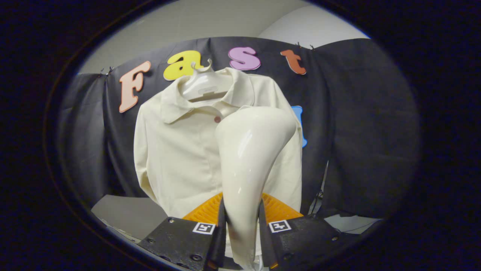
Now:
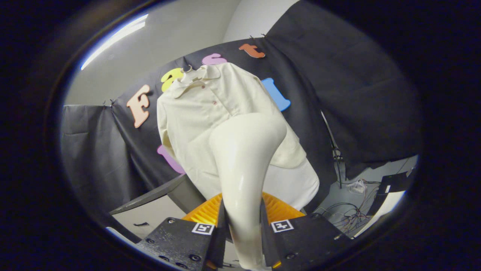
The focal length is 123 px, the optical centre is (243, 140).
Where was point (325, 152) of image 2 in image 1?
[310, 195]
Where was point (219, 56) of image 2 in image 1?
[253, 53]
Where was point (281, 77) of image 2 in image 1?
[311, 109]
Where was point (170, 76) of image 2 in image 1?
[180, 58]
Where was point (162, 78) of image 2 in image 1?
[170, 58]
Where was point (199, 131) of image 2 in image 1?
[189, 193]
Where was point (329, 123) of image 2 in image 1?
[329, 170]
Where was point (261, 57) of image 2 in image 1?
[301, 73]
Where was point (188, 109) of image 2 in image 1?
[179, 156]
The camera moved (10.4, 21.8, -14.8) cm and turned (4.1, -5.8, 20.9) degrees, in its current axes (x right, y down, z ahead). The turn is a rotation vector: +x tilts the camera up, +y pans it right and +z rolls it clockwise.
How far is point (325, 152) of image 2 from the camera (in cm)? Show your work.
Match in image 1: (310, 195)
Lens distortion: too large to triangulate
Depth by eye: about 86.9 cm
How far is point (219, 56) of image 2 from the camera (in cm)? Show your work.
Match in image 1: (253, 53)
Lens distortion: too large to triangulate
Depth by eye: about 83.9 cm
